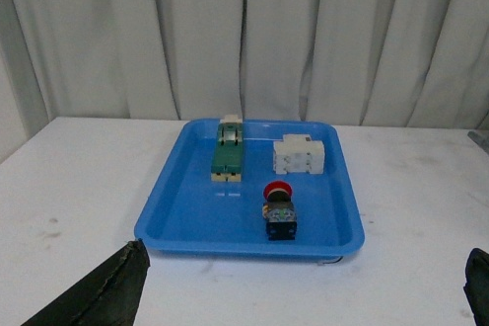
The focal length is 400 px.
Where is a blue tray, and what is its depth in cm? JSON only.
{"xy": [195, 210], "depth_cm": 53.1}
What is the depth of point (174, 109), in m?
0.74
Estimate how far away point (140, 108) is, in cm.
74.1
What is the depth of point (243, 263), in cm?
45.3
